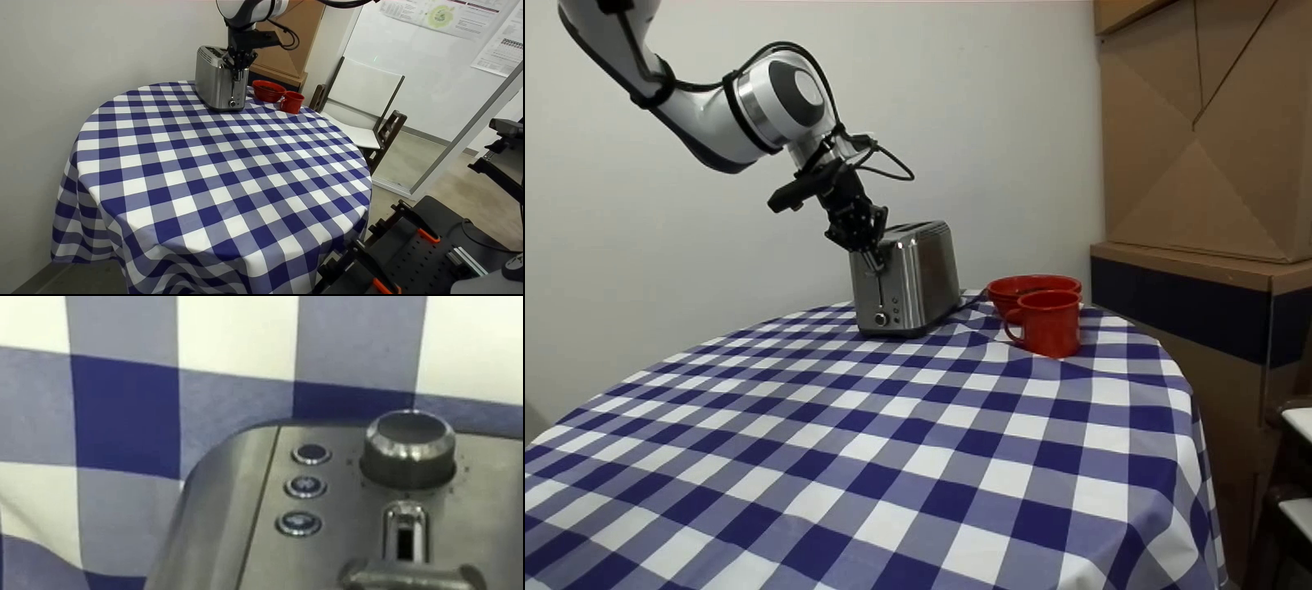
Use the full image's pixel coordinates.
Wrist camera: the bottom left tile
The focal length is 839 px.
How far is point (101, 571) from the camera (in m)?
0.337
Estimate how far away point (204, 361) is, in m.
0.285
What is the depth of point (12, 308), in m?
0.292
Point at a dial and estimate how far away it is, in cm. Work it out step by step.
Pixel: (411, 447)
Edges: (364, 447), (455, 452)
Size in pixels = sqrt((455 - 364)^2 + (452 - 447)^2) = 91 px
Real size: about 2.4 cm
Distance = focal length * real size / size in pixels = 839 * 2.4 / 91 = 22.1 cm
